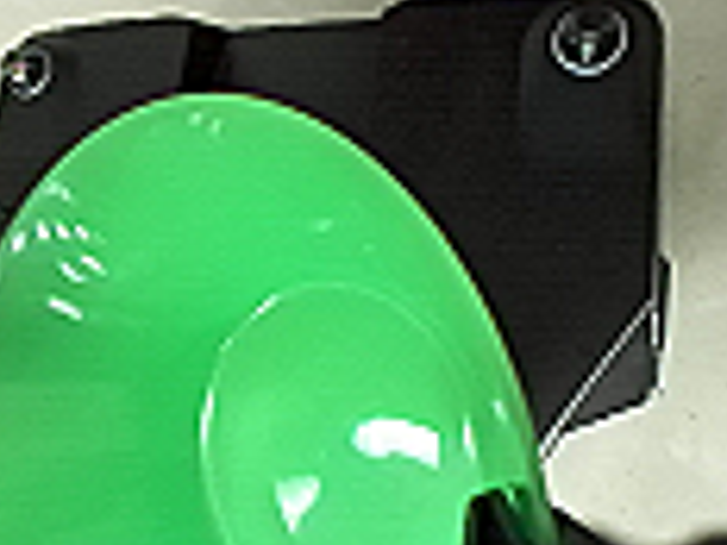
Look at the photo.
[request] Need depth of pixel x=429, y=65 from the camera.
[reply] 450 millimeters
[request] Need depth of pixel x=611, y=472 from the camera.
[reply] 641 millimeters
[request] Need depth of pixel x=441, y=140 from the camera.
[reply] 436 millimeters
[request] Need depth of pixel x=3, y=222 from the camera.
[reply] 582 millimeters
[request] Need depth of pixel x=191, y=523 from the camera.
[reply] 186 millimeters
[request] Need depth of pixel x=153, y=404 from the camera.
[reply] 193 millimeters
